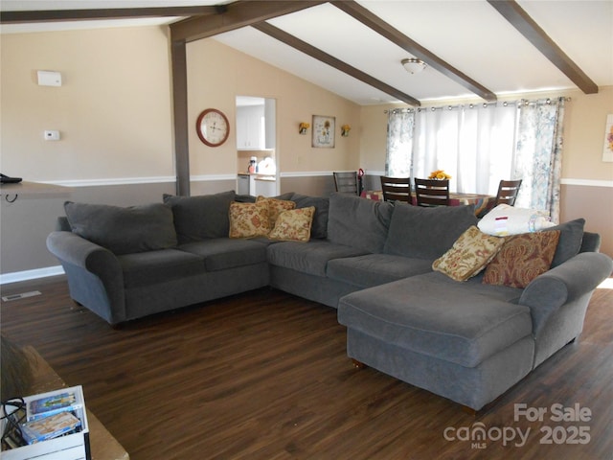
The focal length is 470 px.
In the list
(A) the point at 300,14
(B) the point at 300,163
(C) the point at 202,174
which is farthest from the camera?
(B) the point at 300,163

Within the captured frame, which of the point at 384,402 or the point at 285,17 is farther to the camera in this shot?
the point at 285,17

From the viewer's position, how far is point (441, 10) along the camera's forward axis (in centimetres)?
439

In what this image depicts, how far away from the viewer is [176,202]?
14.8 ft

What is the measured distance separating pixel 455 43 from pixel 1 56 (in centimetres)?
460

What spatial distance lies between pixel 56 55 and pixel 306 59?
3.17 meters

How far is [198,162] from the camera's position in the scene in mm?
6324

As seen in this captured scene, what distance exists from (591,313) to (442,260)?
1573 millimetres

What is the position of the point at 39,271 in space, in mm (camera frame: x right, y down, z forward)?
(-2804, 438, 4961)

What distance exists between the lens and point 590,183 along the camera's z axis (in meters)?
5.97

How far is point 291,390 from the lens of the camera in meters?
2.68

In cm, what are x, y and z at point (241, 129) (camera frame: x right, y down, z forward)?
(-129, -199, 941)

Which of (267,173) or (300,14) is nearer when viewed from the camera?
(300,14)

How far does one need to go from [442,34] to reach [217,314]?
3655 millimetres

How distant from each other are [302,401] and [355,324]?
0.53 metres

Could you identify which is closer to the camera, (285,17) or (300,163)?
(285,17)

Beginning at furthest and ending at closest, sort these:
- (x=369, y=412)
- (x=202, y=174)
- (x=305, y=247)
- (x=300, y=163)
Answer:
1. (x=300, y=163)
2. (x=202, y=174)
3. (x=305, y=247)
4. (x=369, y=412)

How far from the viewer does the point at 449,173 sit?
725 centimetres

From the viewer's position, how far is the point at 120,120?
17.8 ft

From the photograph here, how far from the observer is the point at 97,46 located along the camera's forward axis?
5.15m

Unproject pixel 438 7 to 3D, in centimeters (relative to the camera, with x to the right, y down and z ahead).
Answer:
(121, -205, 435)

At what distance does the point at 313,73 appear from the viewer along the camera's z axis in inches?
282

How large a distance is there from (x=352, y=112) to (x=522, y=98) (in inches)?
116
